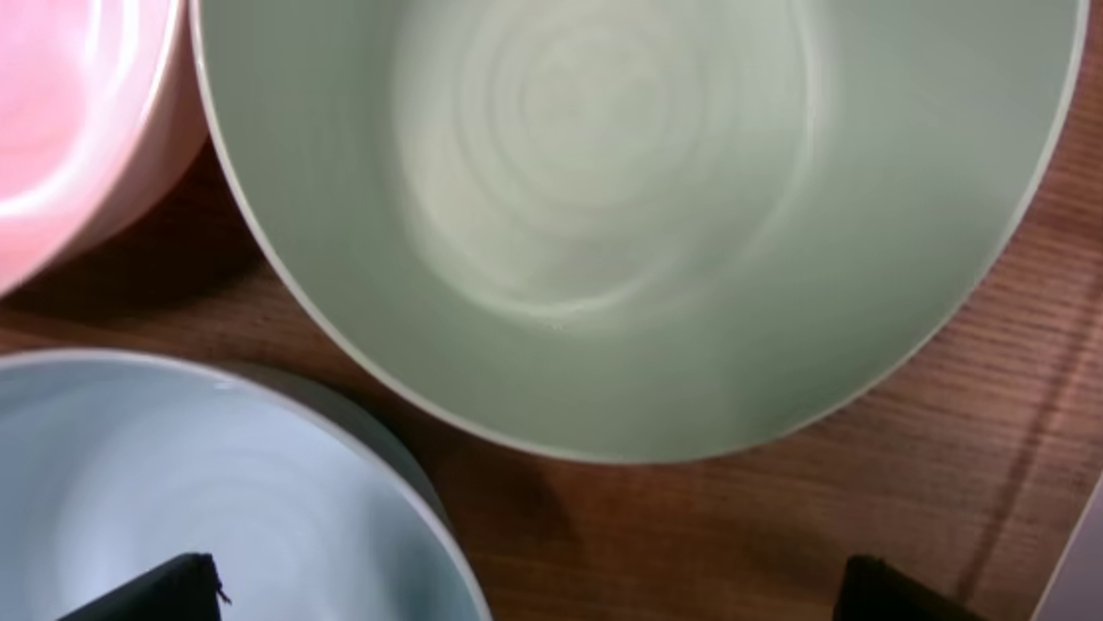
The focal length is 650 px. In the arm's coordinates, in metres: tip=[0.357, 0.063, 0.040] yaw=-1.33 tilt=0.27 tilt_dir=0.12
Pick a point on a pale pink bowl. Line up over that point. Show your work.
Pale pink bowl: at (50, 129)
Spot straight below the gripper: (519, 463)
Offset right in the image ≈ -0.095 m
Offset up in the image ≈ 0.071 m
Image right, in the arm's axes = (cos(yaw), sin(yaw)) = (cos(-1.33), sin(-1.33)) = (0.238, -0.971)
Image up, in the arm's axes = (-sin(yaw), cos(yaw)) = (0.971, 0.238)
Move = offset right × image right + offset up × image up = -0.095 × (0.238, -0.971) + 0.071 × (0.971, 0.238) = (0.046, 0.109) m
New position = tip + move = (0.357, 0.063) + (0.046, 0.109) = (0.403, 0.172) m
Distance to move = √(0.046² + 0.109²) = 0.118 m
Already lined up (within 0.02 m)? 0.118 ≥ 0.02, so no
